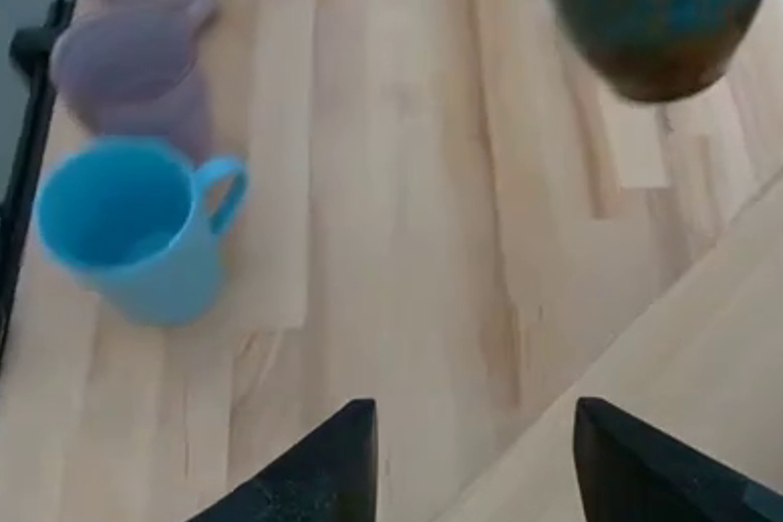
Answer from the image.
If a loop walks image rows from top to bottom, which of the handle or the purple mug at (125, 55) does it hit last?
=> The handle
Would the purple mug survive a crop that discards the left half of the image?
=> No
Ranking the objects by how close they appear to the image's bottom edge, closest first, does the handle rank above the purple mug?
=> Yes
